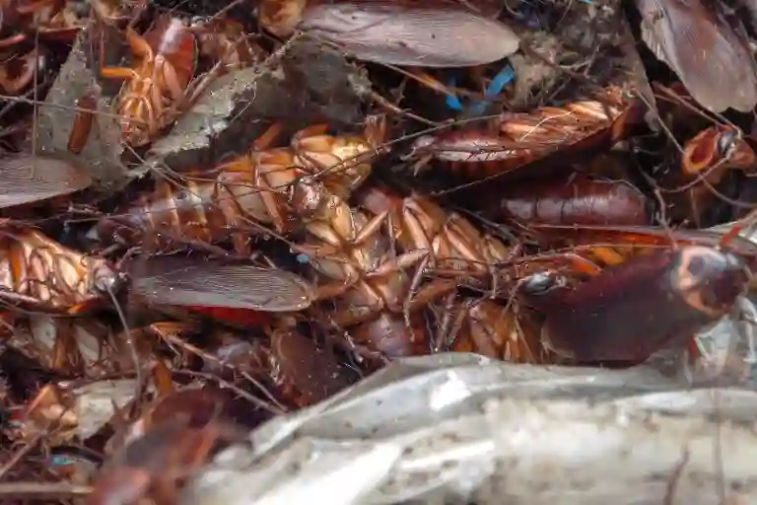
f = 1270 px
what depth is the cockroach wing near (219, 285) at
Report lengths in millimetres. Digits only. 145
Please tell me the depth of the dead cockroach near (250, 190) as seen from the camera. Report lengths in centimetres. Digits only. 15.4
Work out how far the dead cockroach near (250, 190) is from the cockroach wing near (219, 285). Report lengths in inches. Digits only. 0.6
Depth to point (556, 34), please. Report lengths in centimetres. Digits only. 15.8
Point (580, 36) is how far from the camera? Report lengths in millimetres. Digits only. 157
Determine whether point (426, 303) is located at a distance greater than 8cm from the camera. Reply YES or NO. YES
